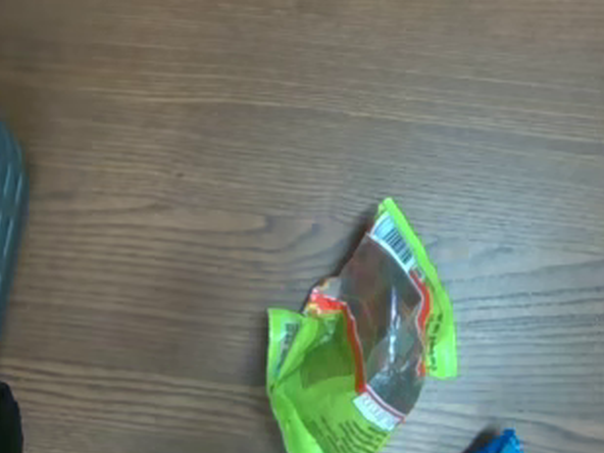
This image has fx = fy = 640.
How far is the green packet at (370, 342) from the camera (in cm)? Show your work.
True span ≈ 14.9 cm
Endpoints: (281, 429), (439, 277)
Apparent span = √((439 - 281)² + (429 - 277)²) = 219 px
Depth = focal length · true span / apparent span = 640 · 14.9 / 219 = 43.5 cm
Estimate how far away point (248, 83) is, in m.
0.508
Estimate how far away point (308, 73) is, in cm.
51.3
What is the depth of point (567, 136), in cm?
51.1
